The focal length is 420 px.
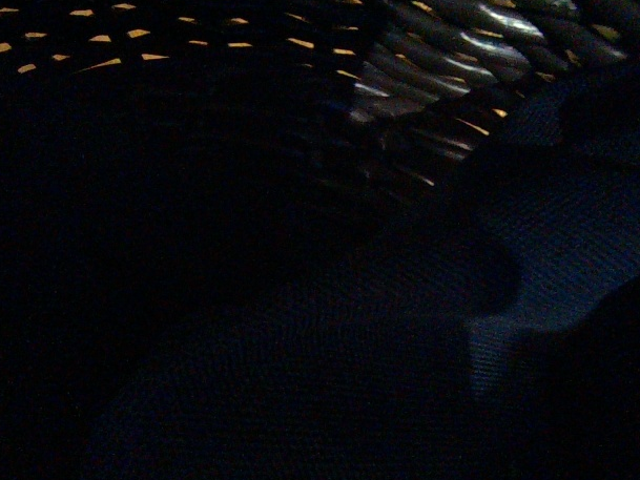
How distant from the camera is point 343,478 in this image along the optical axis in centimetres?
6.4

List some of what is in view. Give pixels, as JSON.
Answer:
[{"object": "woven basket", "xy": [446, 54]}]

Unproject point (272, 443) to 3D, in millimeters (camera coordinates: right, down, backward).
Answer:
(-7, 31, -64)

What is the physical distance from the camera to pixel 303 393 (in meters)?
0.067

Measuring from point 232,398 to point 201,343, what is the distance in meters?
0.011

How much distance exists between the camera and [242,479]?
6.2cm

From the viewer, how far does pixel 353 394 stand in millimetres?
69

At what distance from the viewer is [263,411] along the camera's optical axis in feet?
0.213

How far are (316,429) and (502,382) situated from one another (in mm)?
36

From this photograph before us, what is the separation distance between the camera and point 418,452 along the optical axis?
69 mm

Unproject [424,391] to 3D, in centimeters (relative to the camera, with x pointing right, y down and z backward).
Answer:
(1.8, 2.6, -7.2)

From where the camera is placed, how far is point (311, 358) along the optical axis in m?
0.069

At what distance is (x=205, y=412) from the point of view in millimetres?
64

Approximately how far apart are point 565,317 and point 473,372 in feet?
0.064

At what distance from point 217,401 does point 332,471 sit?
0.021 metres
